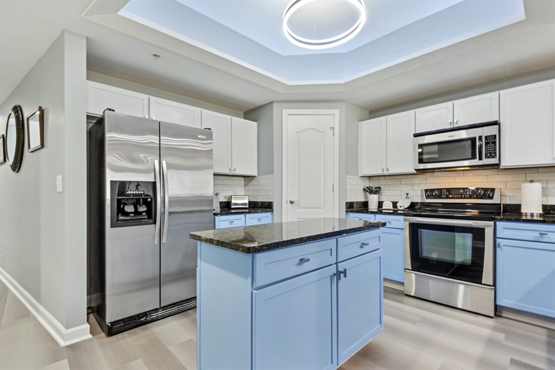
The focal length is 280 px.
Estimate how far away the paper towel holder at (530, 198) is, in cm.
271.5
